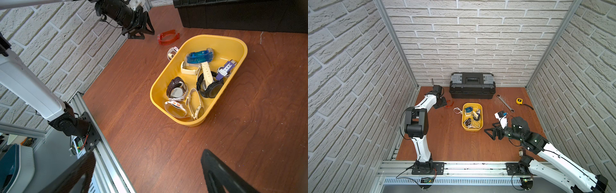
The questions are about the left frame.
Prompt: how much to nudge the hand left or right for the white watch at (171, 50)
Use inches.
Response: Probably 3.3 inches right.

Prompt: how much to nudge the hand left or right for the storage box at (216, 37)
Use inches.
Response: Probably 7.2 inches right.

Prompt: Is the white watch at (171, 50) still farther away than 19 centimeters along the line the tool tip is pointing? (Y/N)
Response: Y.

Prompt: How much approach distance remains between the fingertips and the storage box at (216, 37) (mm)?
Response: 269 millimeters.

